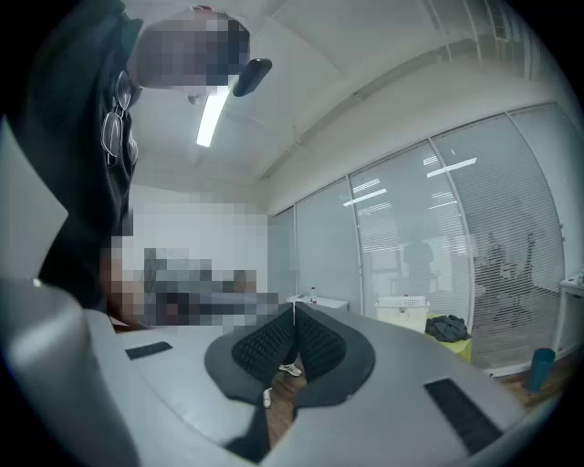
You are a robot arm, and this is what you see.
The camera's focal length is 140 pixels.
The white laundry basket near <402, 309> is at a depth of 2.1ft.
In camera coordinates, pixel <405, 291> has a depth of 3.4ft.
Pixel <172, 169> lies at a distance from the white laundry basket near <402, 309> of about 12.6ft.
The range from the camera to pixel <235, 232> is 8.8ft.
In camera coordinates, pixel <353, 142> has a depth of 5.4ft.
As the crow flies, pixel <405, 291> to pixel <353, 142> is 6.4ft.
